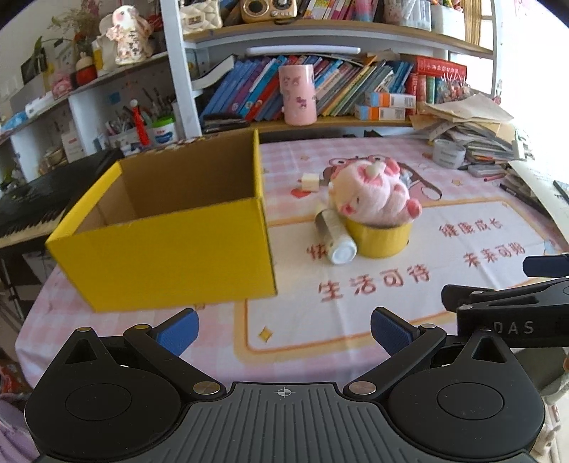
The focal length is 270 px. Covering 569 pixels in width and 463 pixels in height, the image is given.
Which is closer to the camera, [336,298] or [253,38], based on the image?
[336,298]

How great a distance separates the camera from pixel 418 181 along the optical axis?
44.7 centimetres

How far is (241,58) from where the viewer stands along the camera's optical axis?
59.5 cm

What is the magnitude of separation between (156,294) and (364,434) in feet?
0.852

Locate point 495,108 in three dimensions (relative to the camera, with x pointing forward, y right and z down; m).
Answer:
(0.498, 0.593, -0.387)

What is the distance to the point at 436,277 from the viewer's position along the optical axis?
272mm

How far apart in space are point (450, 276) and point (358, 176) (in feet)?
0.535

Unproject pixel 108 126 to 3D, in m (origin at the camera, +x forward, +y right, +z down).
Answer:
(0.688, -0.605, -0.402)

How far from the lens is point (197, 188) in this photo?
1.314ft

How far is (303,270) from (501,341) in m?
0.241

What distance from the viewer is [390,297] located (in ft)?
0.852

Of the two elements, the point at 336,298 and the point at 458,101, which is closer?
the point at 336,298

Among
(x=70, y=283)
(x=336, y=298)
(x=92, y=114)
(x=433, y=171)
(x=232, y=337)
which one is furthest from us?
(x=92, y=114)

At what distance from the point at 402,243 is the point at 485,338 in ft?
0.798

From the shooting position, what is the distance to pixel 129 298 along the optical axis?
0.254 meters

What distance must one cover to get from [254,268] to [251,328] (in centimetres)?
5.9

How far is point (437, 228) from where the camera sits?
34.0cm

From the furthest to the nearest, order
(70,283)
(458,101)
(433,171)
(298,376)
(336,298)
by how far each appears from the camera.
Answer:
(458,101) → (433,171) → (70,283) → (336,298) → (298,376)

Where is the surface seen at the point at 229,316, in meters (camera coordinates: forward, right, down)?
(0.259, -0.058, 0.073)

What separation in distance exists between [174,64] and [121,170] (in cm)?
34.8

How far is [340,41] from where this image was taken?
63.5 centimetres

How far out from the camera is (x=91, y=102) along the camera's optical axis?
2.106 feet
